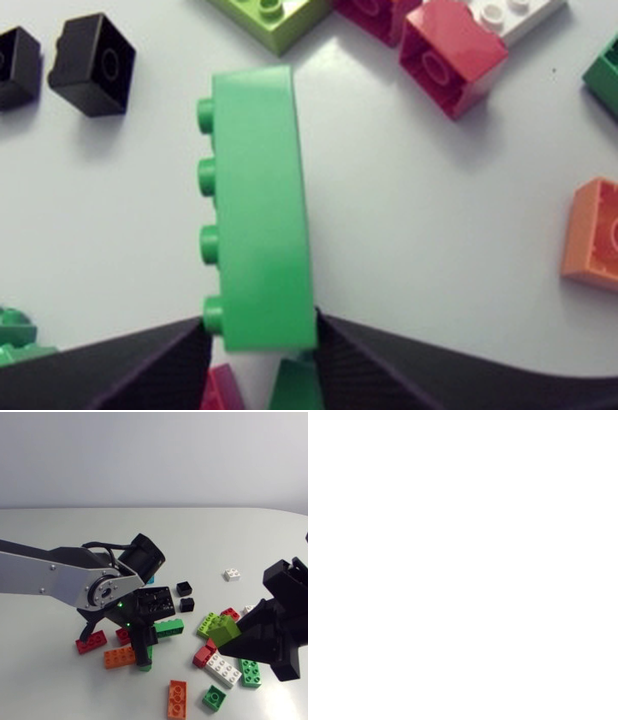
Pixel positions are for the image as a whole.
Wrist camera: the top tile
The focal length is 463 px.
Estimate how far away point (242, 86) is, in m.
0.116
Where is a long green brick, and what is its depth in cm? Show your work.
Location: (257, 207)
Endpoints: (243, 72), (263, 351)
Span in pixels = √((263 − 243)² + (351 − 72)²) = 280 px
Actual span ≈ 6.9 cm
Depth = focal length × actual span / span in pixels = 463 × 6.9 / 280 = 11.4 cm
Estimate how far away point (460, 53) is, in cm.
12.8
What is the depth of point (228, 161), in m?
0.111
